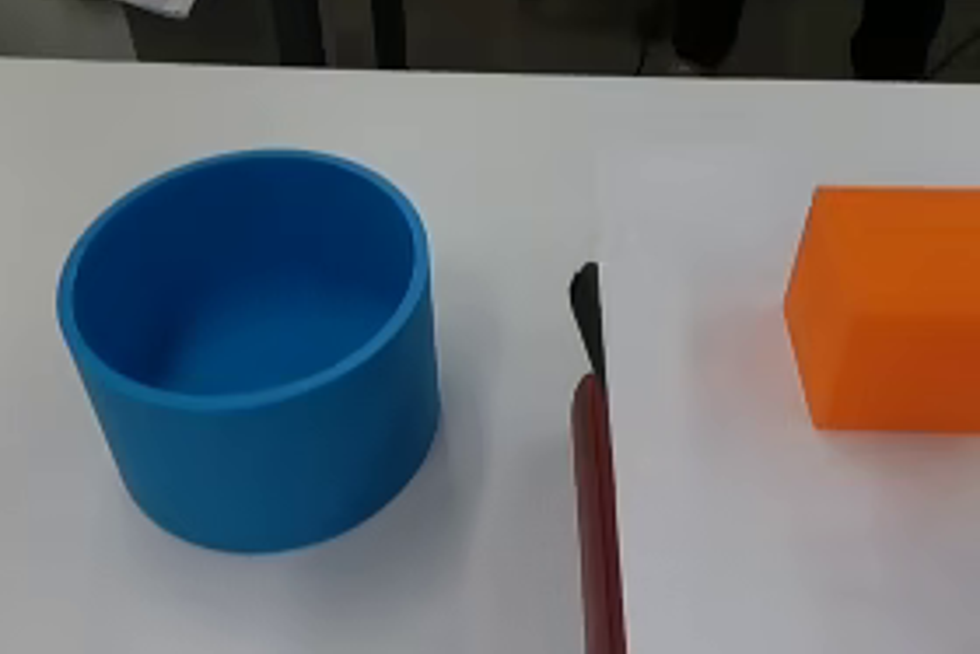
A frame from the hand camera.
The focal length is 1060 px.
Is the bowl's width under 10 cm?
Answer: No
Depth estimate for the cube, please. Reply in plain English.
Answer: The distance between the lens and the cube is 28.0 cm.
